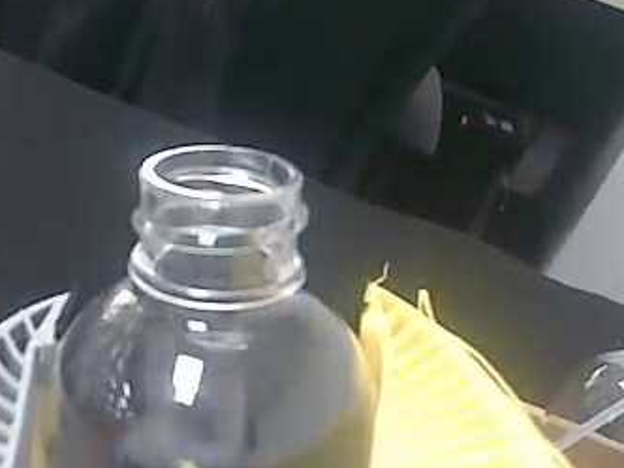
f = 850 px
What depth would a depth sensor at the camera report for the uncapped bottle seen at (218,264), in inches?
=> I'd estimate 4 inches.
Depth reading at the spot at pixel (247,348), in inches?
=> I'd say 4 inches.
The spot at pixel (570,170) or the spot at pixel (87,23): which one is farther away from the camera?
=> The spot at pixel (570,170) is deeper.
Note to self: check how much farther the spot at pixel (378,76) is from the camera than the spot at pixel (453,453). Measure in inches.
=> by 24 inches
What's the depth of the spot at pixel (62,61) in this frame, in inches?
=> Around 27 inches.
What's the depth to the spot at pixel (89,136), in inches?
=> It's roughly 17 inches from the lens.
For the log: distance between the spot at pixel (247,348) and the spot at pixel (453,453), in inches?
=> I get 1 inch.
